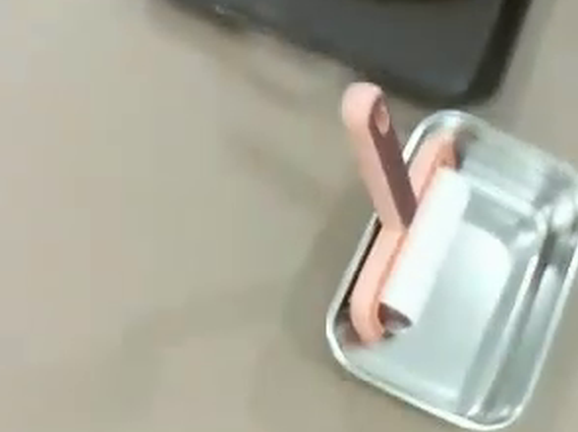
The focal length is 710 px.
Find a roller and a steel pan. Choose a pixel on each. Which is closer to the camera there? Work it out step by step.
Roller: at (402, 224), depth ≈ 40.3 cm
Steel pan: at (537, 248), depth ≈ 48.5 cm
Comparison: 40.3 < 48.5
Closer: roller
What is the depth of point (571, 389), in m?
0.47
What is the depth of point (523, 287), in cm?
47.7
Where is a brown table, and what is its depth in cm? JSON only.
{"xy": [50, 324], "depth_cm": 42.6}
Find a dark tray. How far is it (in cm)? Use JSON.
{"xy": [305, 8], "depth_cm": 50.6}
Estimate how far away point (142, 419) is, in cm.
42.2
